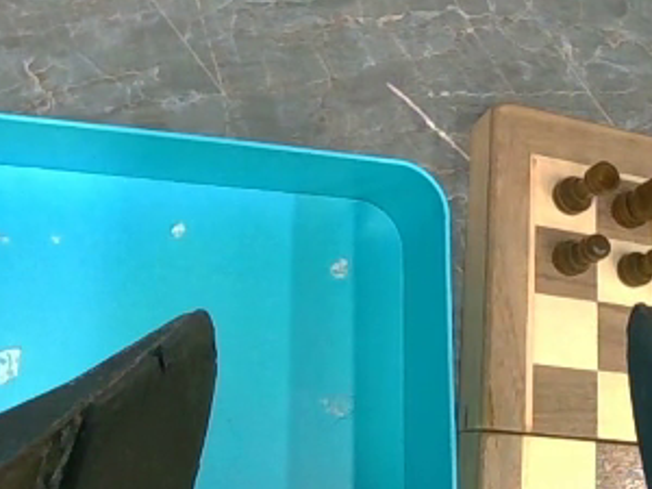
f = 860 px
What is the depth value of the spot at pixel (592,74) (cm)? Around 42 cm.
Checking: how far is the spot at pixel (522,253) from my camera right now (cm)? The camera is 35 cm from the spot at pixel (522,253).
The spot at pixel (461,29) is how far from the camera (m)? 0.40 m from the camera.
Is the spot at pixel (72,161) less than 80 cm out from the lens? yes
